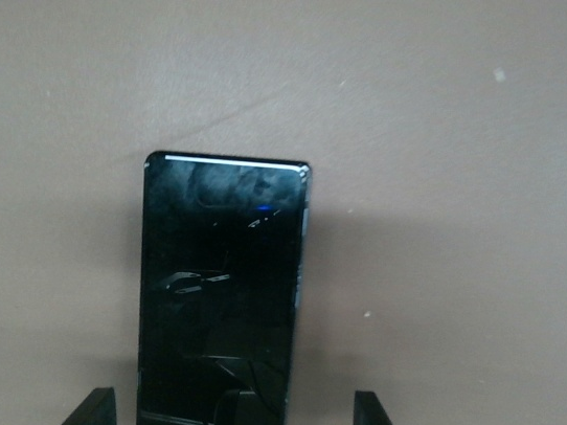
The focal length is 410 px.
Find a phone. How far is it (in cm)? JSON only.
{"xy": [224, 227], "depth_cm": 17.6}
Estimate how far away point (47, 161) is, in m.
0.18
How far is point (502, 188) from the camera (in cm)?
18.3
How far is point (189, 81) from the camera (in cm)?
17.7
